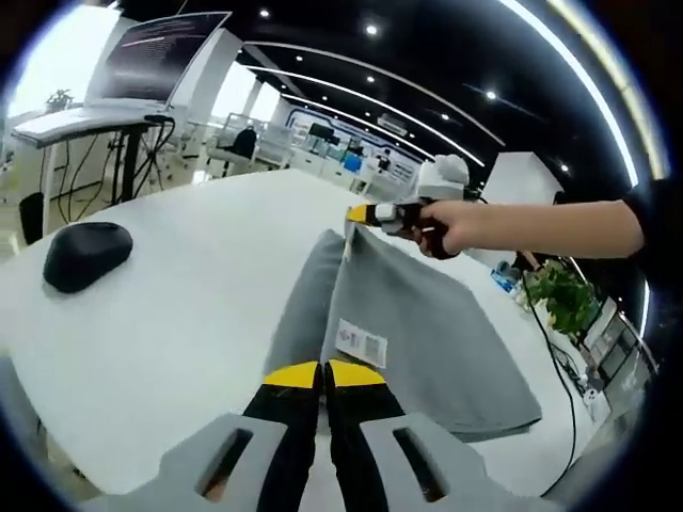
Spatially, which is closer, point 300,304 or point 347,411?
point 347,411

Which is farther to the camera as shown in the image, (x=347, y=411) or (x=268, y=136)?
(x=268, y=136)

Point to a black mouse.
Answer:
(85,254)

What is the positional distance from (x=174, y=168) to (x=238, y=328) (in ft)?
11.533

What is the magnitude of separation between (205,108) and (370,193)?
3.458 metres

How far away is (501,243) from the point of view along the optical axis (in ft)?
0.624

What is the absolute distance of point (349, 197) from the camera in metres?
0.879

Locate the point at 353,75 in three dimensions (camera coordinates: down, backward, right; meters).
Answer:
(-3.857, -3.550, 0.444)

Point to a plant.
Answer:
(560, 304)

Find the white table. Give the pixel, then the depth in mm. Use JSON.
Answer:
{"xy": [192, 277], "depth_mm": 179}

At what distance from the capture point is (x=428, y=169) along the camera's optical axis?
10.97 inches

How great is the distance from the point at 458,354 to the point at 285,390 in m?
0.257

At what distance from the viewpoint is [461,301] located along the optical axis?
41.0 centimetres

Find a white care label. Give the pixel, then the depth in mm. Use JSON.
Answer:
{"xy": [361, 344], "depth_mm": 193}

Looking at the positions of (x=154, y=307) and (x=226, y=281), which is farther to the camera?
(x=226, y=281)

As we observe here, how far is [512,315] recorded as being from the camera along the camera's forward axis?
1.798 feet

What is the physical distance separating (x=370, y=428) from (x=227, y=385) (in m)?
0.101

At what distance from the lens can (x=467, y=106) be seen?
2634 millimetres

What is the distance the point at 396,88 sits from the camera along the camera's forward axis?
342.6cm

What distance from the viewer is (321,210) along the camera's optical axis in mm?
547

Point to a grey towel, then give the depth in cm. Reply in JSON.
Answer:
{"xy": [427, 331], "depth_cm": 25.9}

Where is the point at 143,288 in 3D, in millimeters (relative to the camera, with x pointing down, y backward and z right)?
(24, -138, -157)
